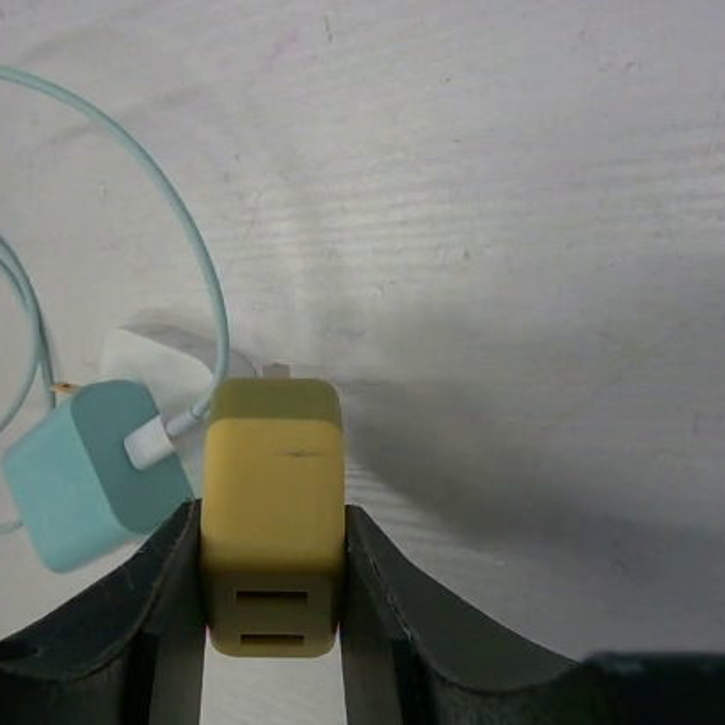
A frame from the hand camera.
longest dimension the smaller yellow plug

5.3 cm

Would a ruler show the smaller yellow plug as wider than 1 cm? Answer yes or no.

yes

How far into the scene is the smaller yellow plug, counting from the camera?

12.2 cm

